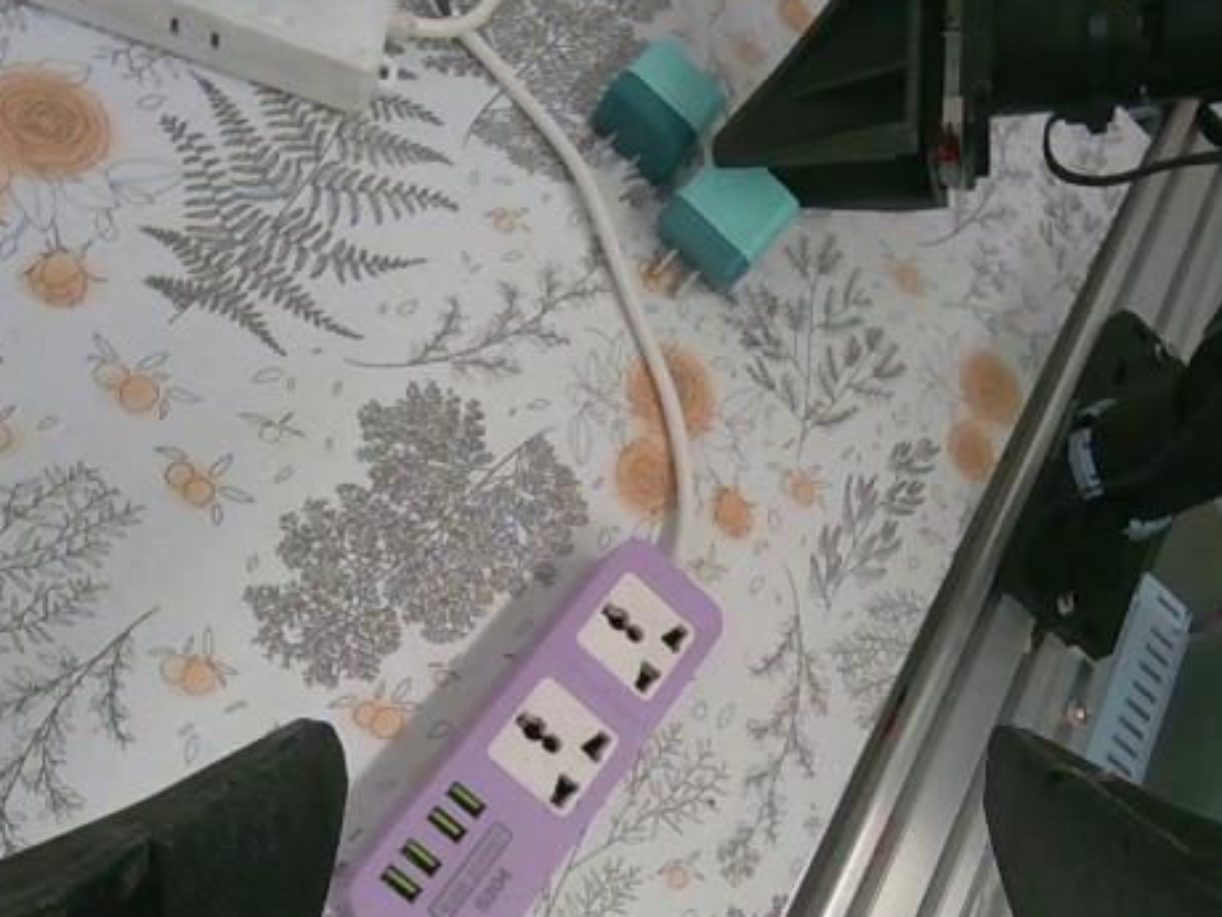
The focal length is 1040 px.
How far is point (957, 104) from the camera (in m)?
0.363
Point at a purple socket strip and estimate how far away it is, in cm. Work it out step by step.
Location: (490, 825)
Edge pixels: (468, 712), (601, 809)
Apparent span = sqrt((601 - 468)^2 + (809 - 712)^2) = 165 px
Real span: about 5.3 cm
Distance from the camera = focal length * real span / apparent span = 1040 * 5.3 / 165 = 33.4 cm
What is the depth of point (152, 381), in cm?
33.9
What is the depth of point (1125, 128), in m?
0.620
